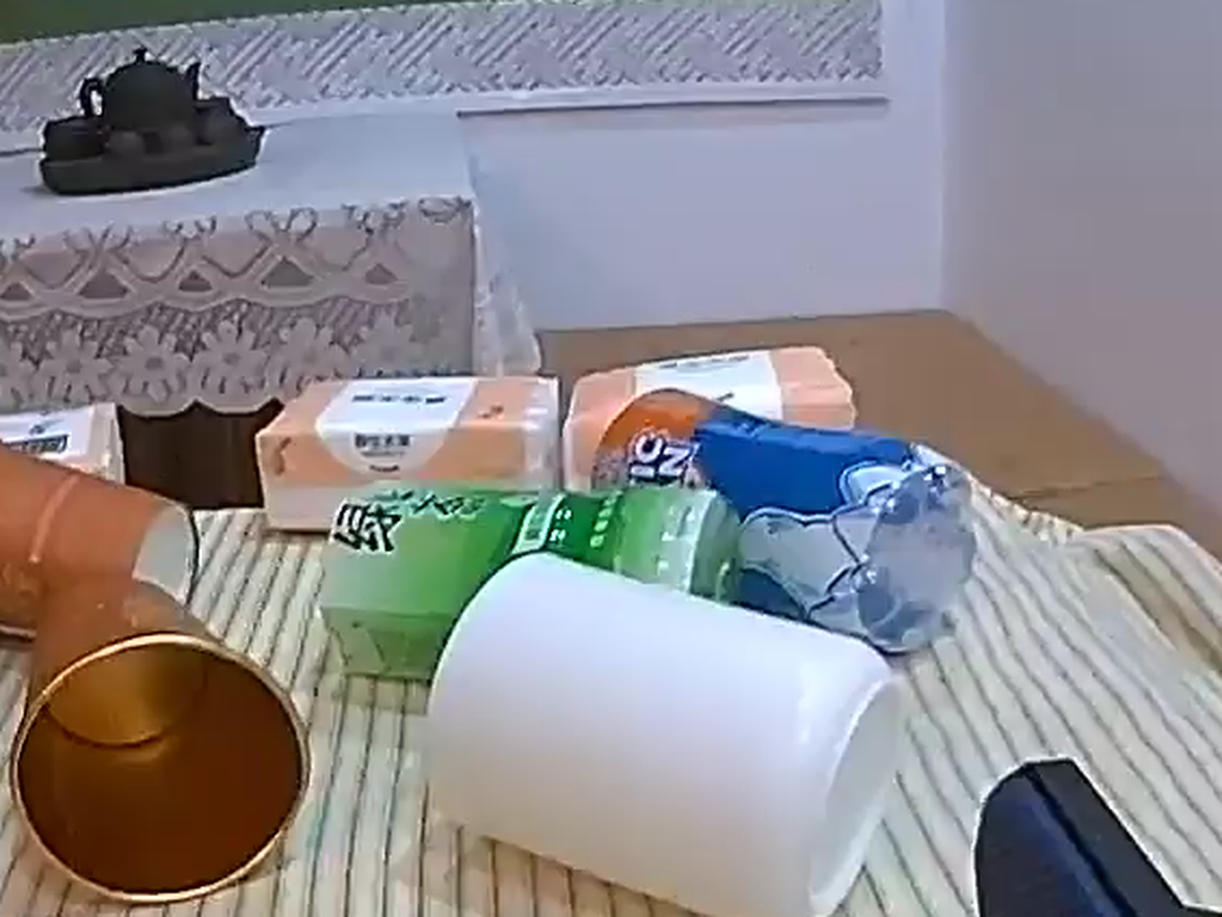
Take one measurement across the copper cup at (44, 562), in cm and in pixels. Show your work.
Actual size ≈ 5.8 cm
Edges: (21, 632), (75, 470)
Size in pixels = sqrt((75 - 21)^2 + (632 - 470)^2) = 171 px
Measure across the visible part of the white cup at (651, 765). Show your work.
Actual size ≈ 6.8 cm
Edges: (612, 879), (708, 601)
Size in pixels = sqrt((708 - 612)^2 + (879 - 601)^2) = 294 px
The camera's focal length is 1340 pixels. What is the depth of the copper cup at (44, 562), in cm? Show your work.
Depth = focal length * actual size / size in pixels = 1340 * 5.8 / 171 = 45.5 cm
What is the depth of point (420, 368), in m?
1.193
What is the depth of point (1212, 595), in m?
0.440
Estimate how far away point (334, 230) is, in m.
1.154
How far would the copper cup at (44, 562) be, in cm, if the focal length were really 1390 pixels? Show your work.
Depth = focal length * actual size / size in pixels = 1390 * 5.8 / 171 = 47.1 cm
